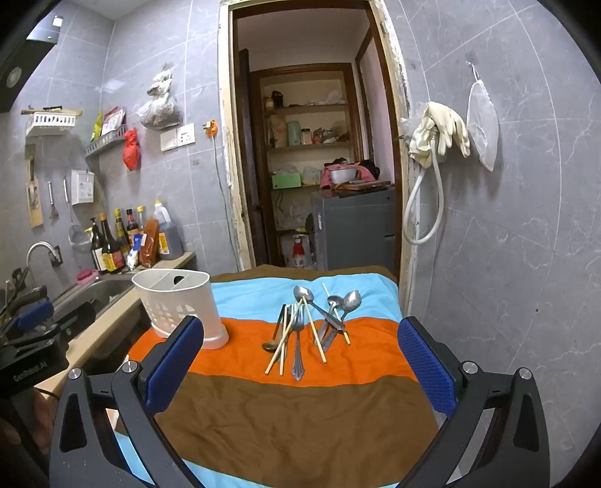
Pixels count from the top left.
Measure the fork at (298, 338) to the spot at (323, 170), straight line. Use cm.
About 181.4 centimetres.
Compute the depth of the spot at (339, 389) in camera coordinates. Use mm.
It's 274 millimetres away.
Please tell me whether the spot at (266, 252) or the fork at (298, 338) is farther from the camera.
The spot at (266, 252) lies farther out.
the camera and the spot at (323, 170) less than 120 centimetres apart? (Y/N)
N
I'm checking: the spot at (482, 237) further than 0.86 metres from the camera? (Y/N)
N
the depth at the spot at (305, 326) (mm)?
Depth: 427 millimetres.
